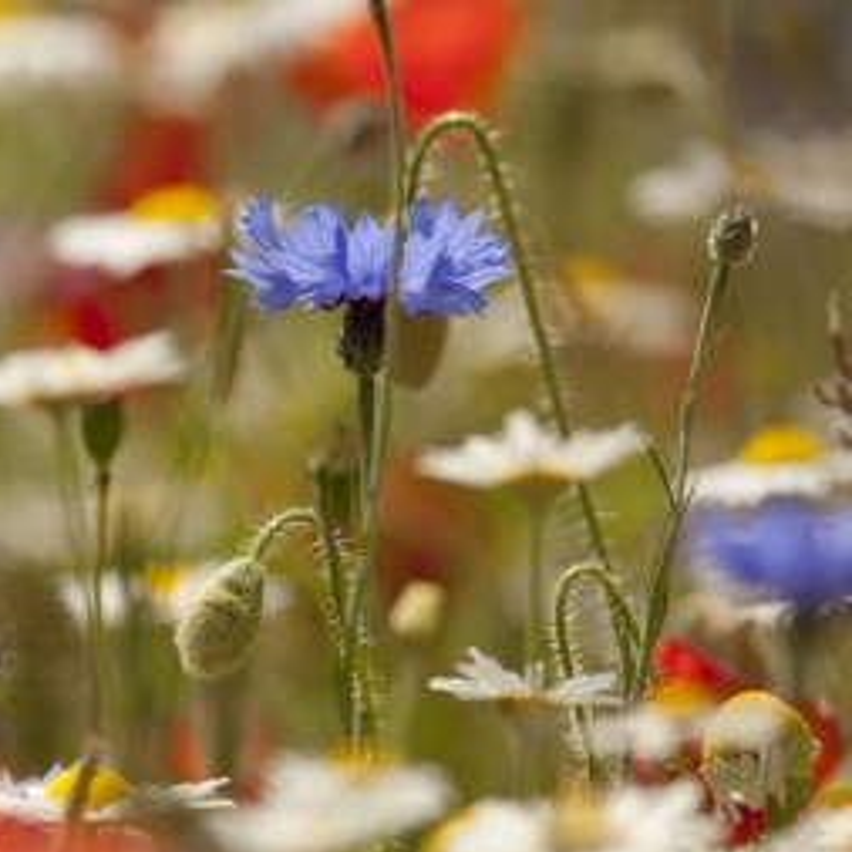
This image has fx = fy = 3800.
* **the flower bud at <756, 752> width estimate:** 1.9 centimeters
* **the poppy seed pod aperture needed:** 1.1 centimeters
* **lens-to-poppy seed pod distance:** 58.0 centimeters
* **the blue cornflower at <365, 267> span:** 4.2 centimeters
